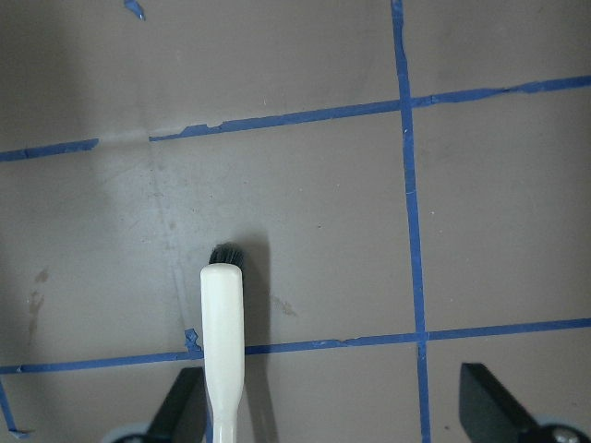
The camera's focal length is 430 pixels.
Q1. Depth of the brush at 223,341 from the viewer in cm? Roughly is fine.
A1. 41 cm, roughly.

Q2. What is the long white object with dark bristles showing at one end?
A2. A brush

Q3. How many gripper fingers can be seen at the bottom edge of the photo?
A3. Two

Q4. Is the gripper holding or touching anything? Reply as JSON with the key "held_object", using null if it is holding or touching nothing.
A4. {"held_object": null}

Q5. What distance separates the surface at 218,202 from the camera in cm? Roughly is fine.
A5. It's about 43 cm away.

